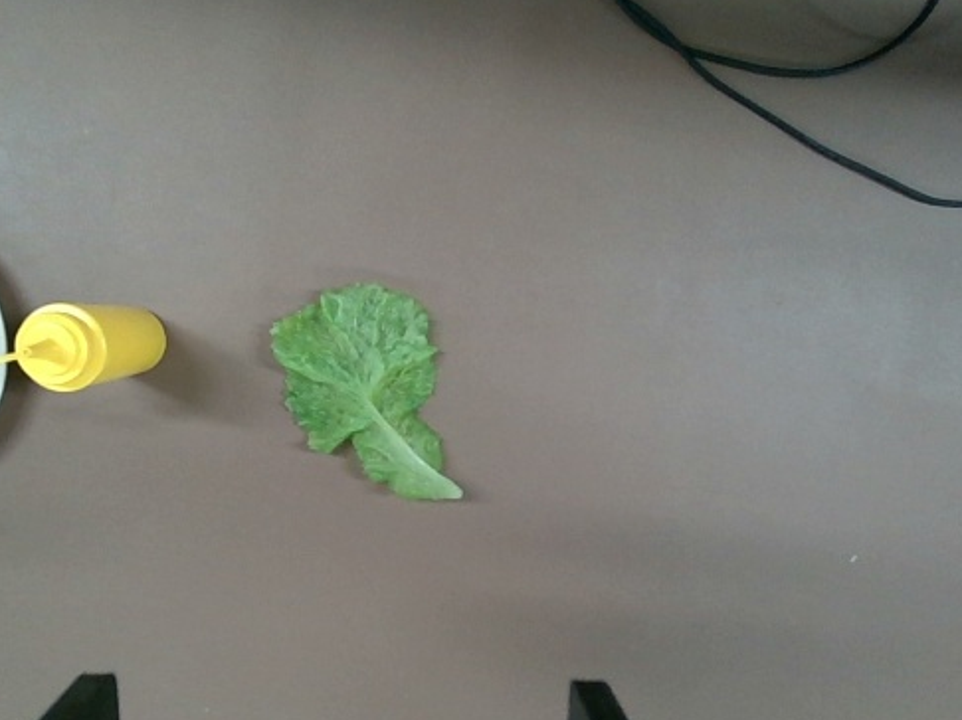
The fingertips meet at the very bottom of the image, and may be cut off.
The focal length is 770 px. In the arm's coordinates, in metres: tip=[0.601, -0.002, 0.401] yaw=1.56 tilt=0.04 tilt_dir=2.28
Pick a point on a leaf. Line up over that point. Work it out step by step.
Leaf: pixel (353, 351)
Going straight down, the gripper lands at: (364, 455)
Gap right in the picture ≈ -0.007 m
Gap up in the picture ≈ 0.074 m
Picture right, in the arm's axes = (cos(yaw), sin(yaw)) = (cos(1.56), sin(1.56)) = (0.011, 1.000)
Picture up, in the arm's axes = (-sin(yaw), cos(yaw)) = (-1.000, 0.011)
Move = gap right · picture right + gap up · picture up = -0.007 · (0.011, 1.000) + 0.074 · (-1.000, 0.011) = (-0.074, -0.006) m
Target = tip + move = (0.601, -0.002) + (-0.074, -0.006) = (0.527, -0.008) m
Distance to move = √((-0.074)² + (-0.006)²) = 0.074 m
Already lined up (within 0.02 m)? 0.074 ≥ 0.02, so no
